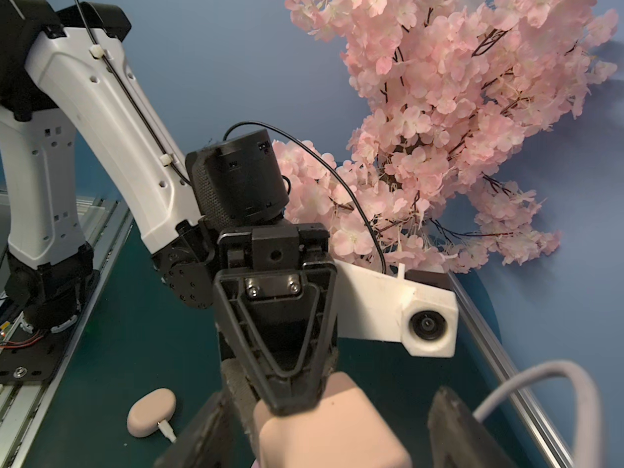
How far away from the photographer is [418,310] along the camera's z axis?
202 mm

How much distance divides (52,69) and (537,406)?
2.535 ft

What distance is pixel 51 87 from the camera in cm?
29.4

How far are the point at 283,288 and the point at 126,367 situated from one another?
0.455 meters

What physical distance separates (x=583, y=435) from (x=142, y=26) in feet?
2.497

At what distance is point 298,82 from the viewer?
27.45 inches

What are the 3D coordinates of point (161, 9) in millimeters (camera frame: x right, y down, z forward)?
(-268, -375, 598)

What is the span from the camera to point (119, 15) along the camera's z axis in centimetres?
29.8

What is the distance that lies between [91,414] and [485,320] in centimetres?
72.3

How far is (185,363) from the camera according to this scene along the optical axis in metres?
0.554

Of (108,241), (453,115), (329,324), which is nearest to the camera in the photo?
(329,324)

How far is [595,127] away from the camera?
1.763 feet

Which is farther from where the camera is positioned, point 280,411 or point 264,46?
point 264,46

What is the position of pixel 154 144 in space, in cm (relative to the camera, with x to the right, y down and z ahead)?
(-13.7, -7.4, 29.6)

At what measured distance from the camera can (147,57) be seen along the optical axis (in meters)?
0.637

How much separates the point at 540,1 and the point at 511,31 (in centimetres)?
3.5

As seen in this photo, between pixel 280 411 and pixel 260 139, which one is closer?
pixel 280 411

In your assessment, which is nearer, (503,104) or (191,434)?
(191,434)

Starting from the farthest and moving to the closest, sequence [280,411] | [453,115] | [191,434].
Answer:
[453,115] > [280,411] > [191,434]

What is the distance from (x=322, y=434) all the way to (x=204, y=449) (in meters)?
0.056

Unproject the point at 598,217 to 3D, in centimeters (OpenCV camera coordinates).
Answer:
(46.8, -2.6, 52.3)

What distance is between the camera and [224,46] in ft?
2.107

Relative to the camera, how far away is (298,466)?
0.109 meters
